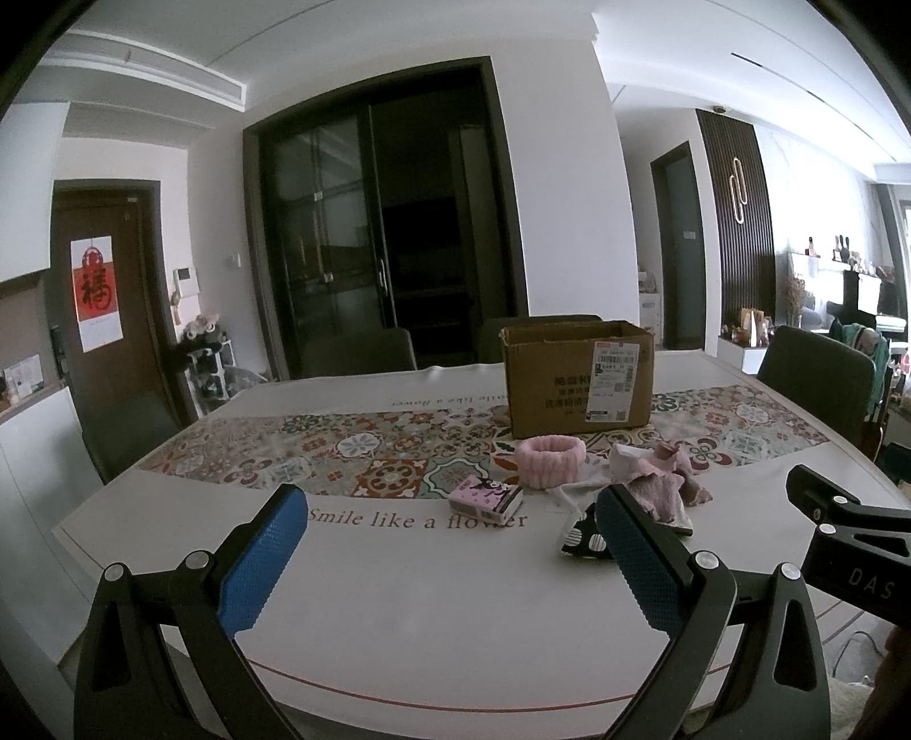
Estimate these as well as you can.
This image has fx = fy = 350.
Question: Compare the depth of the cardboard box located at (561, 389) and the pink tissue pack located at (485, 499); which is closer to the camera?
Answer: The pink tissue pack.

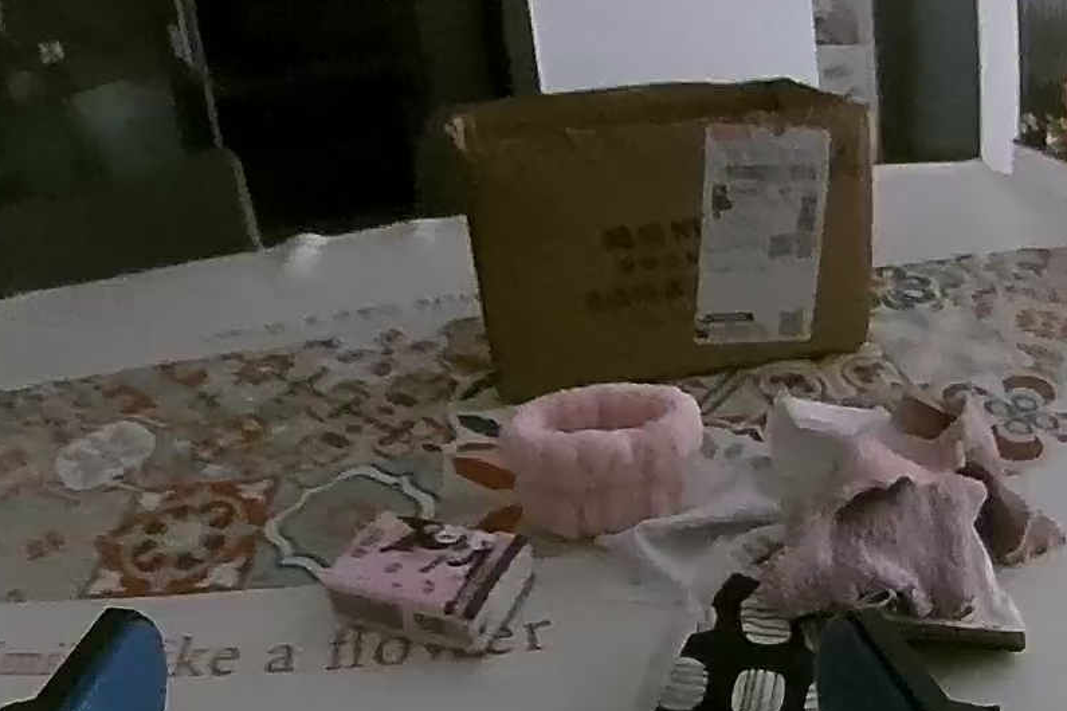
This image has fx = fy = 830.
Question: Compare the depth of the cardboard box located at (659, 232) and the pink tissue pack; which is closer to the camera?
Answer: The pink tissue pack.

